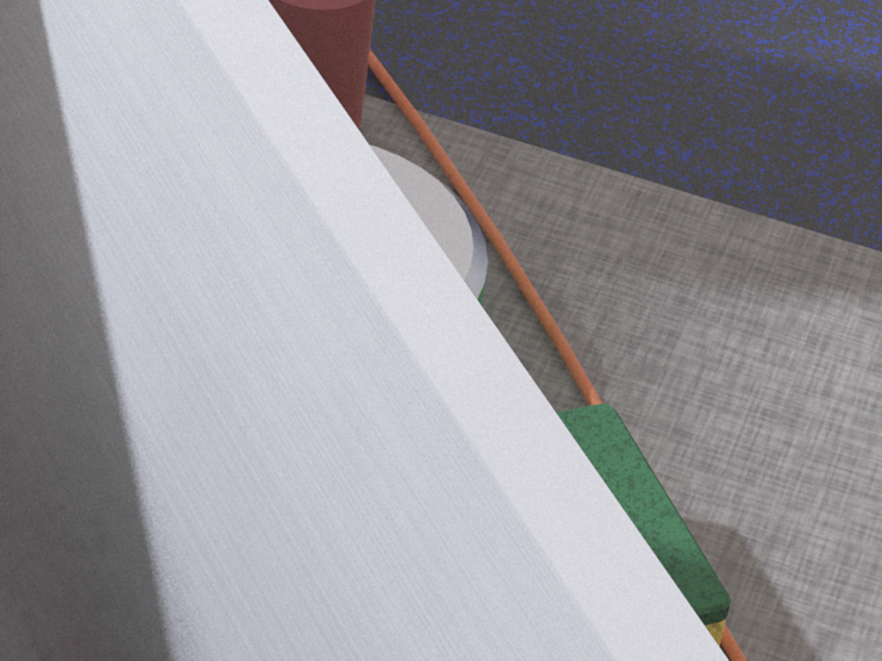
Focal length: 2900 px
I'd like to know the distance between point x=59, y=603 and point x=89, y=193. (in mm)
Around 120mm.

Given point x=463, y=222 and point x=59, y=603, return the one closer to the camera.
Point x=59, y=603.

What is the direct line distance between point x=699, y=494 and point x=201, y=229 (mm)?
Around 258mm.

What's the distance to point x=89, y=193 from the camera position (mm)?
Around 528mm.

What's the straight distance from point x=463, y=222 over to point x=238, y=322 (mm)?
Around 253mm.

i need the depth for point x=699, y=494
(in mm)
Around 706mm.

